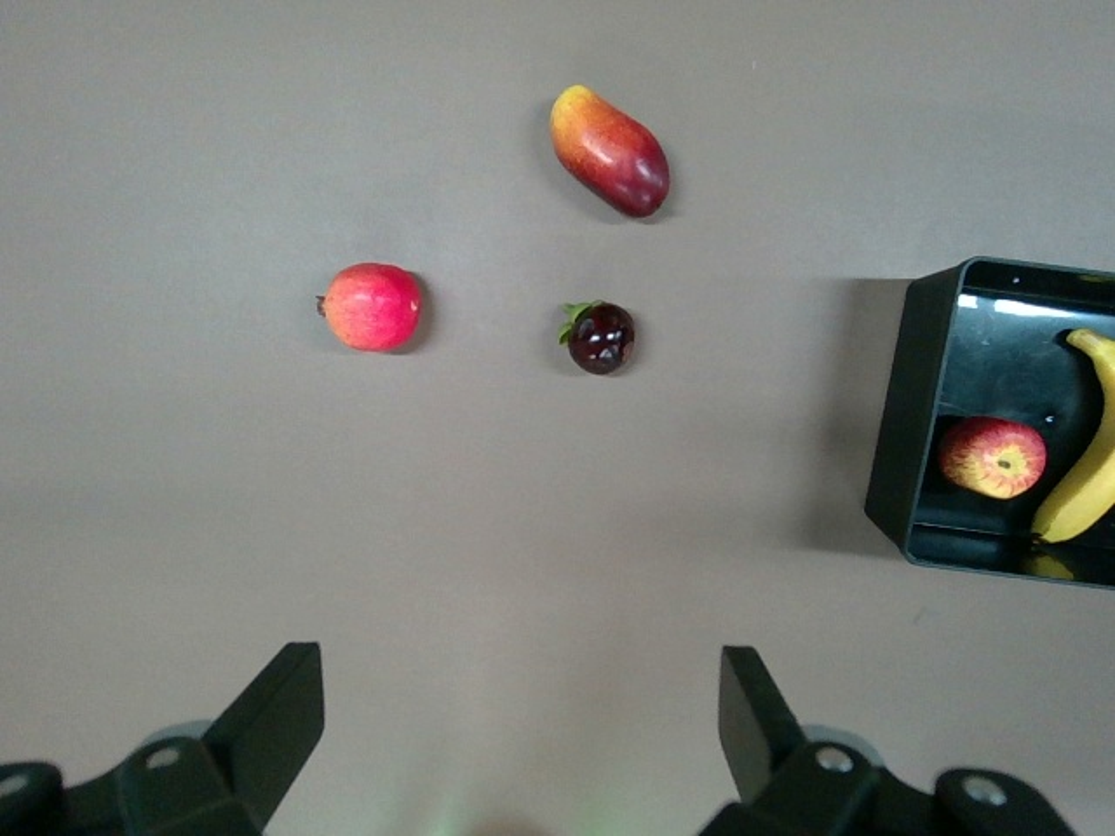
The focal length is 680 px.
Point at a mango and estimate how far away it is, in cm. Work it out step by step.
Location: (601, 147)
Opposite edges: (553, 108), (666, 195)
Size in the image = √((666 − 553)² + (195 − 108)²) = 143 px
True size ≈ 11.6 cm
Distance from the camera = focal length × true size / size in the image = 680 × 11.6 / 143 = 55.2 cm
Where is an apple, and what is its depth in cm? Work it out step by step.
Location: (993, 457)
Opposite edges: (982, 493), (1001, 418)
Size in the image = √((1001 − 982)² + (493 − 418)²) = 77 px
True size ≈ 6.4 cm
Distance from the camera = focal length × true size / size in the image = 680 × 6.4 / 77 = 56.5 cm
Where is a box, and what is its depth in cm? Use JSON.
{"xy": [981, 349], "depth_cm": 60.4}
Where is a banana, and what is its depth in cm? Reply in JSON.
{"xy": [1082, 497], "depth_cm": 57.9}
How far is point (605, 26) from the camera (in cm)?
57.4
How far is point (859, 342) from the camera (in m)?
0.609
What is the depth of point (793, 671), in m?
0.656
